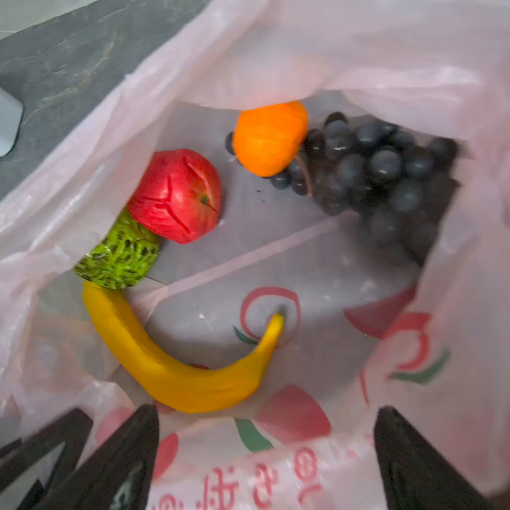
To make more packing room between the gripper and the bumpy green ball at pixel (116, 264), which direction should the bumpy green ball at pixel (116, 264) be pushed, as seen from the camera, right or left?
left
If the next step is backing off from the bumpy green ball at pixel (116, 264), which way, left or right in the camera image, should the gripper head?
right
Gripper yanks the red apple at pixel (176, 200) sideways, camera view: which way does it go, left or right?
right
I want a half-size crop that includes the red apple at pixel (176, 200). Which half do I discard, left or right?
right
